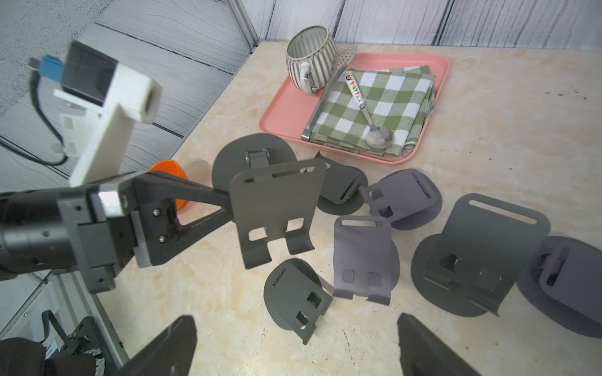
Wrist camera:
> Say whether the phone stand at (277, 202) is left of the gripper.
Yes
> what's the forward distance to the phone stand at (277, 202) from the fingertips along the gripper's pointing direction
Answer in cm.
~8.8cm
